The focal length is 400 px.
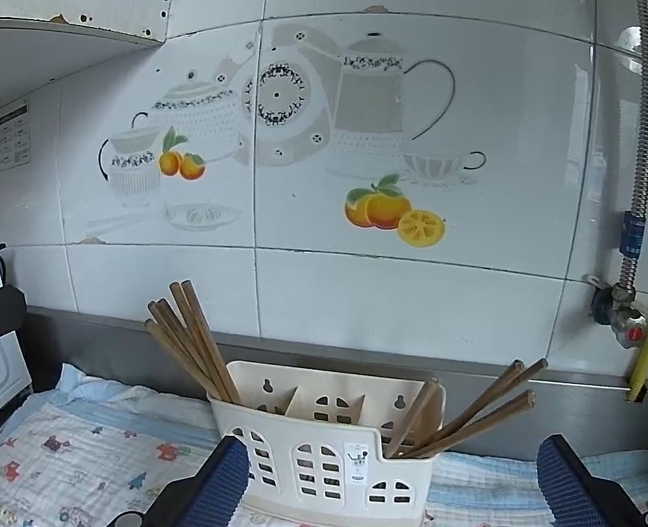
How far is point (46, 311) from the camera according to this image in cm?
56.7

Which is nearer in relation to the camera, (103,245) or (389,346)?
(389,346)

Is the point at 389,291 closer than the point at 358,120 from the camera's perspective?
No

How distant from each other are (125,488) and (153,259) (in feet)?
0.90

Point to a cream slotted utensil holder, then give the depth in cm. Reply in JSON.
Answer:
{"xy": [326, 463], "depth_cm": 29.8}

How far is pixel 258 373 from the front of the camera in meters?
0.36

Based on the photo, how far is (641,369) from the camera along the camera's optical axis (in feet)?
1.11

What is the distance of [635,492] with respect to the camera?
0.31m

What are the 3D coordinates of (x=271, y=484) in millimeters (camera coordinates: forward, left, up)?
(329, 55, -198)

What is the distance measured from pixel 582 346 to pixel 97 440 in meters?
0.61

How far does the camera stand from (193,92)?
409mm

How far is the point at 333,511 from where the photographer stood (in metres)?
0.32

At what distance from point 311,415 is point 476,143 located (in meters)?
0.30

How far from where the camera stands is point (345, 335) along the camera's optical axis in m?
0.44

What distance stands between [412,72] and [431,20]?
0.193ft

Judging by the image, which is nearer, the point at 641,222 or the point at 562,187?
the point at 641,222

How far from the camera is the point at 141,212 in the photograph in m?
0.47

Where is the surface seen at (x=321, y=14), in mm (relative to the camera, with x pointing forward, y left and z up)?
(353, 14, 252)
